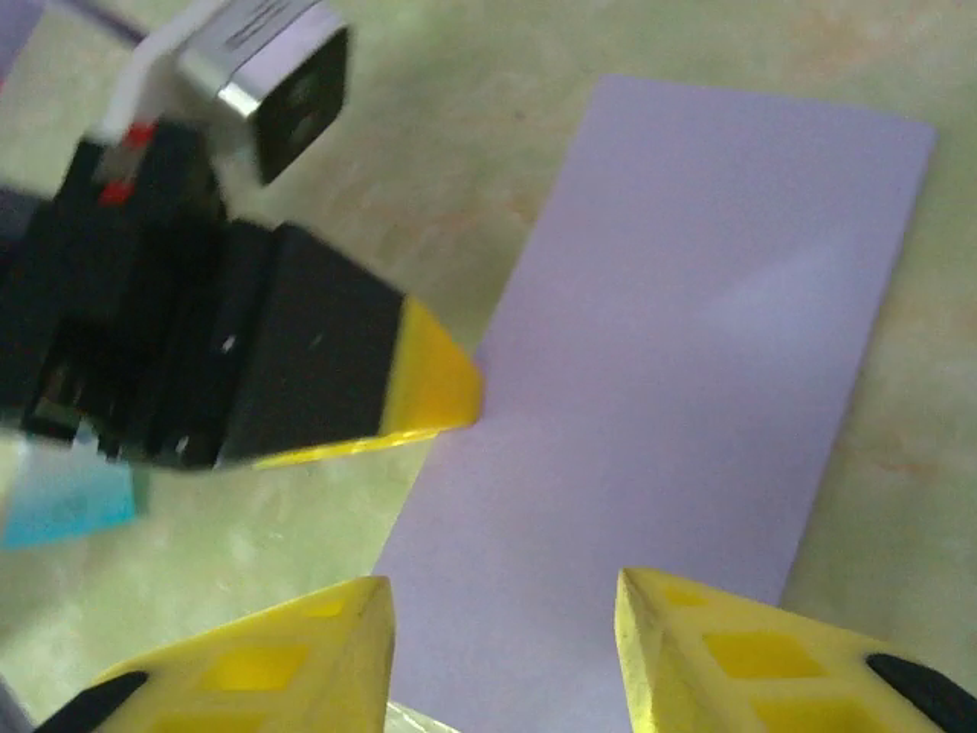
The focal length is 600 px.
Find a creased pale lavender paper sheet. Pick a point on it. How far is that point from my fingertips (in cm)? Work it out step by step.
Where the fingertips would meet: pixel (503, 600), depth ≈ 9.3 cm
Creased pale lavender paper sheet: pixel (677, 339), depth ≈ 18.2 cm
Forward = object depth - fingertip depth = 18.2 - 9.3 = 8.9 cm
Right of the fingertips ≈ 5.5 cm
Down from the fingertips ≈ -4.5 cm
Distance = sqrt(forward^2 + right^2 + down^2) = sqrt(8.9^2 + 5.5^2 + (-4.5)^2) = 11.4 cm
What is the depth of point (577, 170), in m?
0.215
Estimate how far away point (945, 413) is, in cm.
14.8
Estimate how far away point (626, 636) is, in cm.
8.8
